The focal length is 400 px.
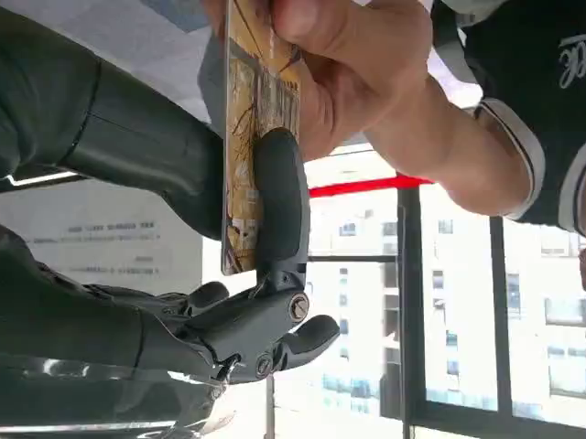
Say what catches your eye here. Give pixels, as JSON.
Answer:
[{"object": "card", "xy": [253, 137]}]

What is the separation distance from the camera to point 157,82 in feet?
8.403

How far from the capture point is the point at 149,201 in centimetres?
323.1

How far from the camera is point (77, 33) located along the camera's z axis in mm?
1964

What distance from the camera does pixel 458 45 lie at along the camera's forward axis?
85.7cm

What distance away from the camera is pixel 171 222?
313.8 cm
